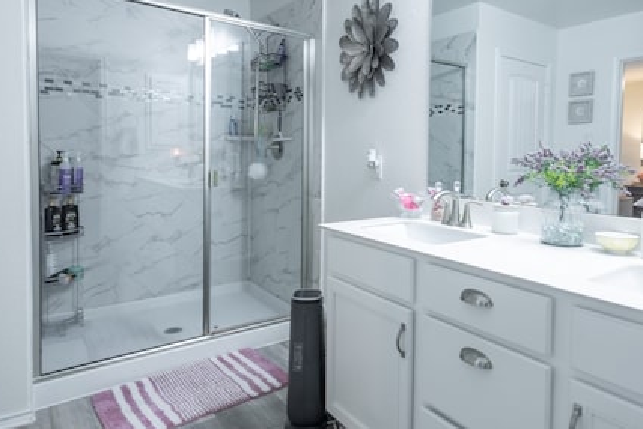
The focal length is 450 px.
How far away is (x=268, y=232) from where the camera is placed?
11.4 ft

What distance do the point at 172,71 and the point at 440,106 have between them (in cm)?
212

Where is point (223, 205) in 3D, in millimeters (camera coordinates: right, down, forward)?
(-725, -82, 3518)

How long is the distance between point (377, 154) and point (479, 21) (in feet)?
2.85

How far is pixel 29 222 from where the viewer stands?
2.01 meters

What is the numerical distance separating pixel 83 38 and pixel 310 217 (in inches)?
74.1

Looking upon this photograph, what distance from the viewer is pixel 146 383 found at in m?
2.44

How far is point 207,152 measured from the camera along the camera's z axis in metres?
2.67

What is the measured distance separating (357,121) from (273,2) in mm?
1382

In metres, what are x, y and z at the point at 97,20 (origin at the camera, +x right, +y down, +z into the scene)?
(-1.46, -1.29, 3.02)

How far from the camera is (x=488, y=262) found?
1.23 metres

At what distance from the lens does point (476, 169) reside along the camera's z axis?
6.12ft

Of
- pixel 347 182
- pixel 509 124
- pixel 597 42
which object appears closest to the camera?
pixel 597 42

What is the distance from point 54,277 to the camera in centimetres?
302

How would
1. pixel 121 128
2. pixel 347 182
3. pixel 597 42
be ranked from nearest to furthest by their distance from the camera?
1. pixel 597 42
2. pixel 347 182
3. pixel 121 128

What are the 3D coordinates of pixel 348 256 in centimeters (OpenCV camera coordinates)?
(11, 16, 176)

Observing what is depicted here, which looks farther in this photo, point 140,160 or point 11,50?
point 140,160

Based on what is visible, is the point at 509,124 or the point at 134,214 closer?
the point at 509,124

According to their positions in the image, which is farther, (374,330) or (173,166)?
(173,166)

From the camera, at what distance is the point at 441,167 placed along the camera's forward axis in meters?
2.02

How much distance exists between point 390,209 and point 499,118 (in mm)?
813

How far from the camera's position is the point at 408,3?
2.09m

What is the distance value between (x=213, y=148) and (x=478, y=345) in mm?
2561
